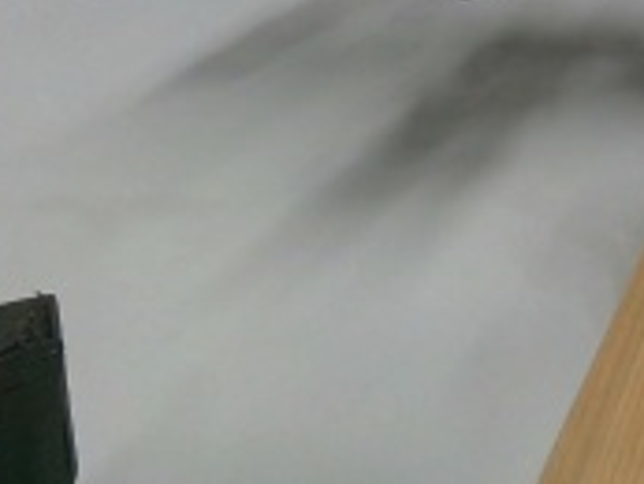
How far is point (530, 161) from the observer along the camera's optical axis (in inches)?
10.66

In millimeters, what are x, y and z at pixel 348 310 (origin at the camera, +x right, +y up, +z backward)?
(7, -19, -215)

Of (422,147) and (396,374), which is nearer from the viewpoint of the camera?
(396,374)

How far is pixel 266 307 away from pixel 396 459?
0.056 m

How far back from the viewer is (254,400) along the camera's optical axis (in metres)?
0.191

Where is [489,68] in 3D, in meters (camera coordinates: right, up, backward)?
(0.066, 0.067, -0.316)

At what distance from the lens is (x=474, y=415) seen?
19.0cm

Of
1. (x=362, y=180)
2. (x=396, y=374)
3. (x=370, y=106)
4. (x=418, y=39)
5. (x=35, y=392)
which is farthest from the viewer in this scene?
(x=418, y=39)

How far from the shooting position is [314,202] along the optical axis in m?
0.248

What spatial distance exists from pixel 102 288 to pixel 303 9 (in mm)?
176

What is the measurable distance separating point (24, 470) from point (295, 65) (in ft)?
0.811

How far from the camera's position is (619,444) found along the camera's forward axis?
0.209 metres

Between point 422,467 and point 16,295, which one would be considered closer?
point 422,467

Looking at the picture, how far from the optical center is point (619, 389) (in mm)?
223

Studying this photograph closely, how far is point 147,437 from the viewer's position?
181 mm

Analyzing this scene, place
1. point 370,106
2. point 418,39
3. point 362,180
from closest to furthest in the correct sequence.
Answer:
point 362,180, point 370,106, point 418,39

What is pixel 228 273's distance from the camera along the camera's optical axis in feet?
0.732

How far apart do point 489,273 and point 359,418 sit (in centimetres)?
6.5

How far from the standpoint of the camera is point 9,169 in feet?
0.831

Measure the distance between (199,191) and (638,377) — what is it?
142mm

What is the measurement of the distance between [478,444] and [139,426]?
0.078 meters

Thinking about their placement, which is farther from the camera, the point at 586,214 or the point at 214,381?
the point at 586,214

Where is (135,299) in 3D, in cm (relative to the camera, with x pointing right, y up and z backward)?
(-4.8, -1.5, -21.4)
